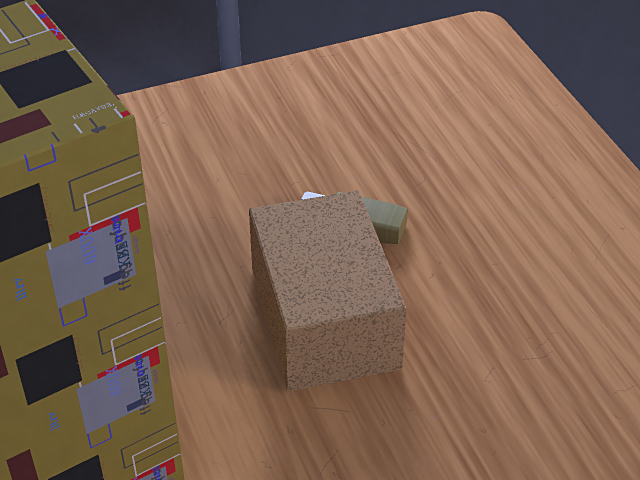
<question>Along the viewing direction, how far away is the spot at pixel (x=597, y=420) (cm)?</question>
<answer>50.4 centimeters.</answer>
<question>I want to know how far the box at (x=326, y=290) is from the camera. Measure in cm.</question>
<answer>50.1 centimeters.</answer>
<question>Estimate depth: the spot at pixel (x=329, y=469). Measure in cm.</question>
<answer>48.6 centimeters.</answer>
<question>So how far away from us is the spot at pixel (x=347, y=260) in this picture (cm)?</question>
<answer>51.4 centimeters.</answer>
